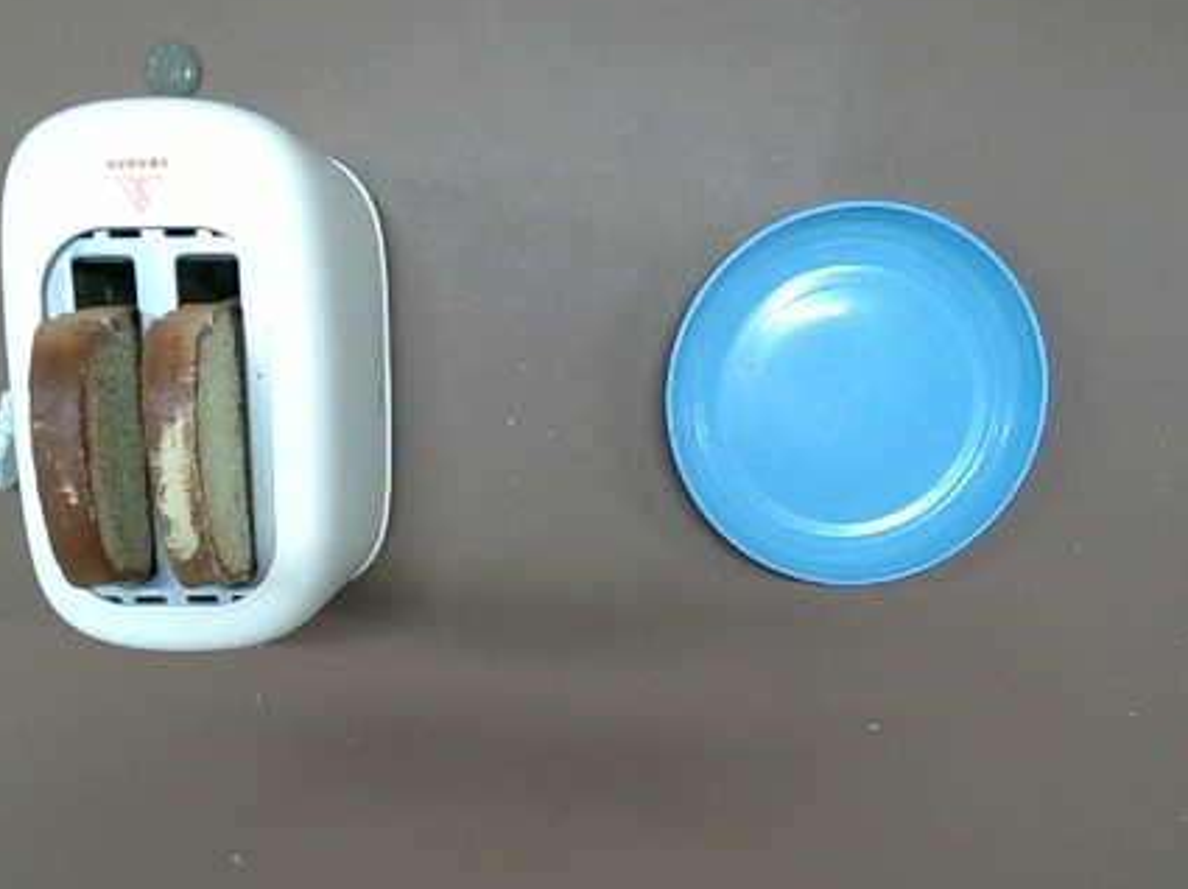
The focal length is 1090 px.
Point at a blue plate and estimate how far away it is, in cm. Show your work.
Position in the image: (856, 370)
Opposite edges: (856, 202), (856, 582)
Size in pixels = 582 − 202 = 380 px
Real size ≈ 19.7 cm
Distance from the camera = focal length × real size / size in pixels = 1090 × 19.7 / 380 = 56.5 cm
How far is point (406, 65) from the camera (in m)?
0.555
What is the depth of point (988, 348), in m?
0.563
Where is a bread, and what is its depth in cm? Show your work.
Position in the image: (88, 440)
Opposite edges: (79, 311), (98, 582)
Size in pixels = √((98 − 79)² + (582 − 311)²) = 272 px
Real size ≈ 9.8 cm
Distance from the camera = focal length × real size / size in pixels = 1090 × 9.8 / 272 = 39.3 cm
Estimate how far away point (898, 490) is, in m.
0.582
